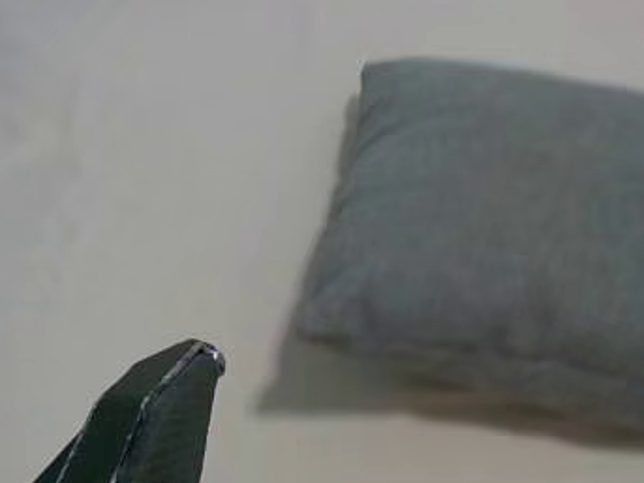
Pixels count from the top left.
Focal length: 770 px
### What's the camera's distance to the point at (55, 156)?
about 56.9 cm

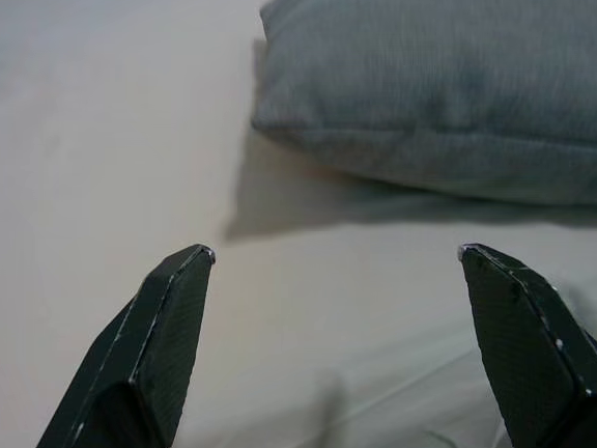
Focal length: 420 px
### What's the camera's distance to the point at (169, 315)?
about 7.9 cm

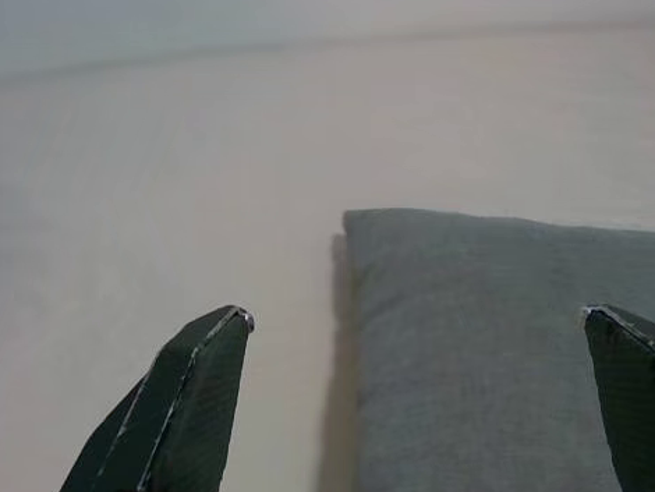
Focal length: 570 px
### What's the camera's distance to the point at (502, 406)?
about 26.3 cm

